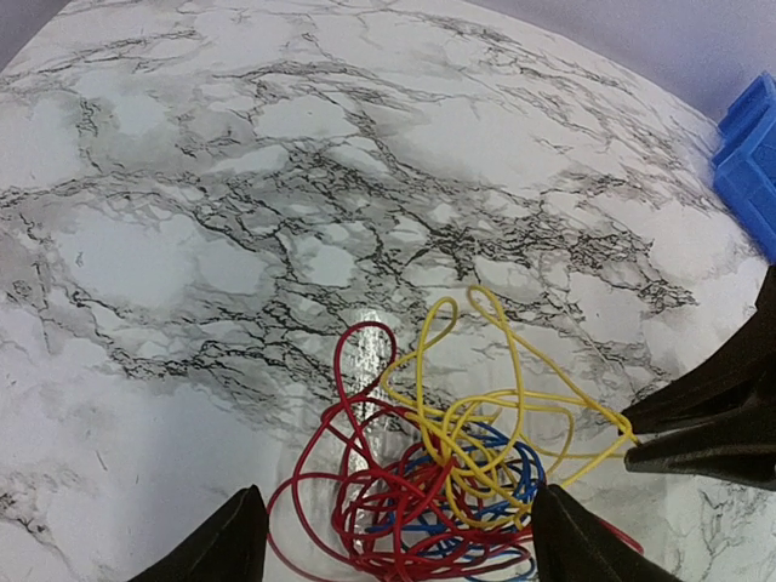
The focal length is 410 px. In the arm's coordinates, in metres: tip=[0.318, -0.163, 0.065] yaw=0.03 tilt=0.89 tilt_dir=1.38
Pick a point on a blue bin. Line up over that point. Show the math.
Blue bin: pixel (745, 178)
Spot straight below the gripper: (364, 500)
Offset right in the picture ~ 0.348 m
Offset up in the picture ~ 0.224 m
Picture right, in the arm's axes = (cos(yaw), sin(yaw)) = (cos(0.03), sin(0.03)) = (1.000, 0.030)
Picture up, in the arm's axes = (-sin(yaw), cos(yaw)) = (-0.030, 1.000)
Move = offset right * picture right + offset up * picture up = 0.348 * (1.000, 0.030) + 0.224 * (-0.030, 1.000) = (0.341, 0.234) m
New position = tip + move = (0.318, -0.163) + (0.341, 0.234) = (0.659, 0.071) m
Distance to move = sqrt(0.341**2 + 0.234**2) = 0.414 m
Lined up to begin with (within 0.02 m)? 0.414 >= 0.02, so no
